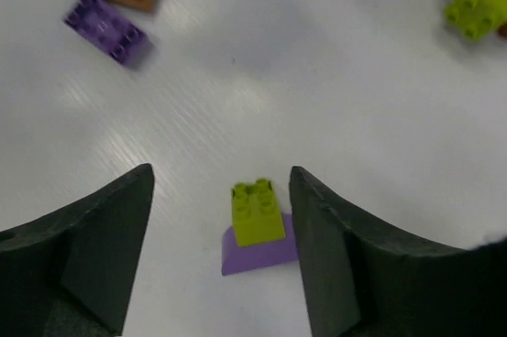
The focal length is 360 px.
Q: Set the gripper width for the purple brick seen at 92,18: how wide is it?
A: Around 3.0 centimeters across.
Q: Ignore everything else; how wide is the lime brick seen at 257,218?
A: My estimate is 3.0 centimeters.
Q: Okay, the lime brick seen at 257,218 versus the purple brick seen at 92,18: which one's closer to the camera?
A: The lime brick is closer.
